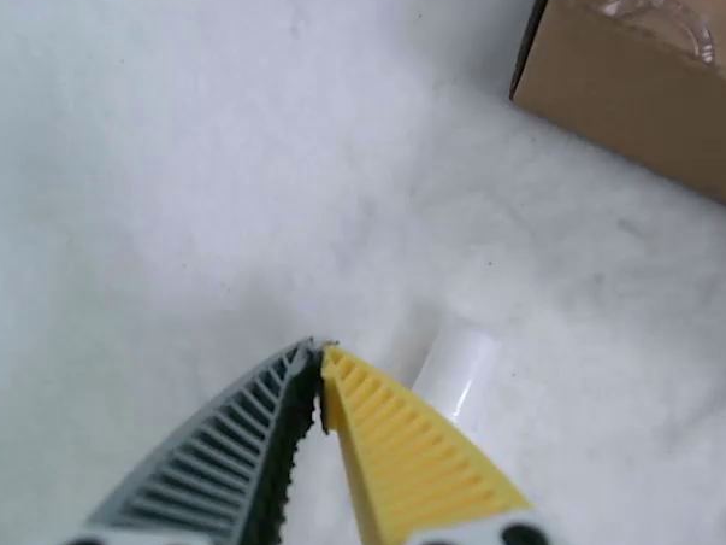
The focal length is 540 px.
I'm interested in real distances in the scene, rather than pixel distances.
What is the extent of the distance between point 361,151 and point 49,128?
0.407 feet

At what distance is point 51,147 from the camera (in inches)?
8.31

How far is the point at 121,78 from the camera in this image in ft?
0.699

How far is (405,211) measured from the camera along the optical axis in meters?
0.189

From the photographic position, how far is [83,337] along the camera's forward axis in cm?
19.3

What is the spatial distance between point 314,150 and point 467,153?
5.5 centimetres

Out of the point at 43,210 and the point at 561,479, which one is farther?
the point at 43,210

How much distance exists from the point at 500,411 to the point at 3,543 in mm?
172

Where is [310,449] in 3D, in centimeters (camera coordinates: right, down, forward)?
(-1.6, 5.5, 16.9)

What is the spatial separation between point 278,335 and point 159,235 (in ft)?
0.196

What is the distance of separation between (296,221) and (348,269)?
0.027m

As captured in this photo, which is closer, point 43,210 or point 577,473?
point 577,473

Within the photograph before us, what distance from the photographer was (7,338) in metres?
0.198

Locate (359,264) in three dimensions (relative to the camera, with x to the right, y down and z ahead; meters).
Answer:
(-0.001, -0.003, 0.183)

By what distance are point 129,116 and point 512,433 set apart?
0.586ft

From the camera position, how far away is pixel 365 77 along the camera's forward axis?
201 mm

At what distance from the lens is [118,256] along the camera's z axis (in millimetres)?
198

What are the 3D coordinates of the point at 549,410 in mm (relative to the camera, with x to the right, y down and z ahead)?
(55, 41, 162)

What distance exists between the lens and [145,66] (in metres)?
0.213

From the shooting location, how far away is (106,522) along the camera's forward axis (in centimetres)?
7.9
